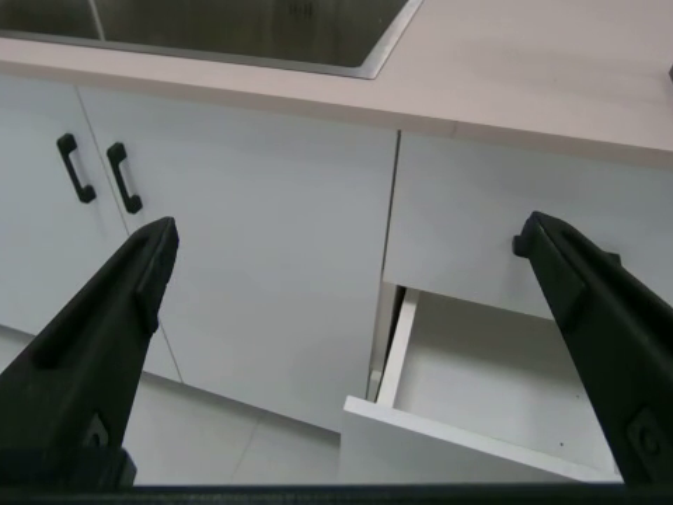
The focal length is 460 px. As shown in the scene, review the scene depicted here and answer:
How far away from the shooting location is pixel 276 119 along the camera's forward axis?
47.5 cm

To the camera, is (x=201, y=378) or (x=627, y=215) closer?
(x=627, y=215)

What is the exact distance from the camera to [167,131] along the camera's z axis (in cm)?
52.3

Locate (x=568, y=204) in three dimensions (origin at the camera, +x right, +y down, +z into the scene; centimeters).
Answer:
(22.4, -4.7, 45.3)

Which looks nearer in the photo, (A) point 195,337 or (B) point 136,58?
(B) point 136,58

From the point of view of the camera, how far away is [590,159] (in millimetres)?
420

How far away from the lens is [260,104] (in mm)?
453

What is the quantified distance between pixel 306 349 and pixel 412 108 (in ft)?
1.375

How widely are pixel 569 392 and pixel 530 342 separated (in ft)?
0.295

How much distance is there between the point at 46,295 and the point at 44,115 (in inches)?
16.16

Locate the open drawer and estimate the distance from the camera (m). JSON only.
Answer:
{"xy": [490, 393], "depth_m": 0.669}

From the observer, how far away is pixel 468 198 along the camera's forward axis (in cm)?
47.7

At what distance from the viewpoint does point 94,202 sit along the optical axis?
2.091ft

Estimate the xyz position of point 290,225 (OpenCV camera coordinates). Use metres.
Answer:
(-0.057, -0.034, 0.564)

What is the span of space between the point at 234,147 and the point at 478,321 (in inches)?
18.95

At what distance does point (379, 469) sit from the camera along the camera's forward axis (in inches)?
19.50

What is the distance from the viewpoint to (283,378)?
78.0 cm

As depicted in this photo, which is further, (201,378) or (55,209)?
(201,378)
